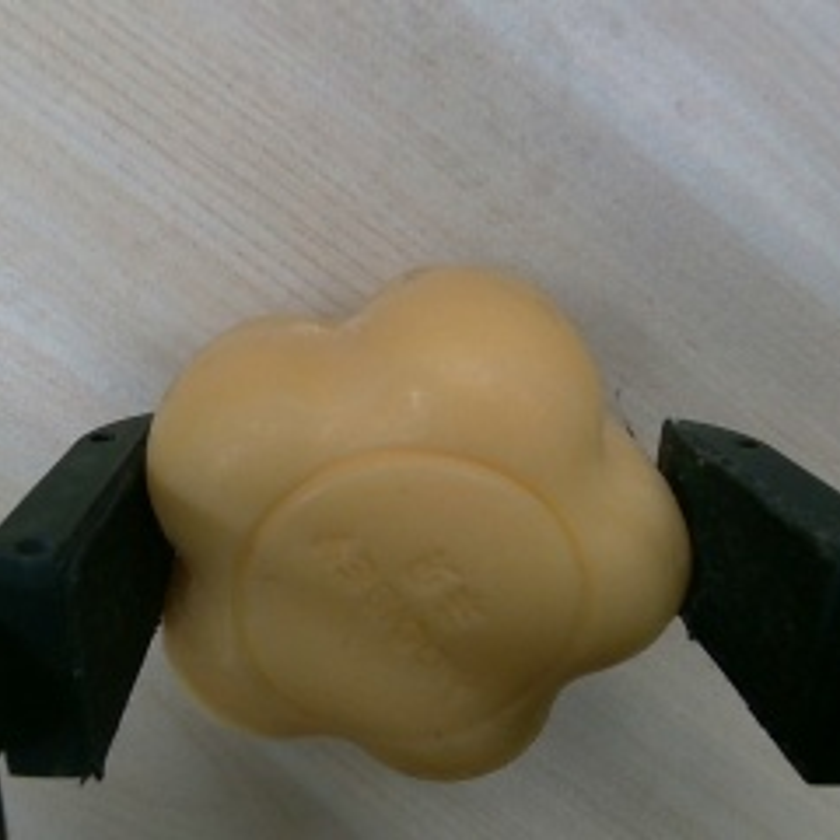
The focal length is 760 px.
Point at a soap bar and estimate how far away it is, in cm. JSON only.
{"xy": [421, 516], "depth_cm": 7.3}
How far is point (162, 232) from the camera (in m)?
0.119
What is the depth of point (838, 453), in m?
0.125
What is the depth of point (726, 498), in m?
0.082
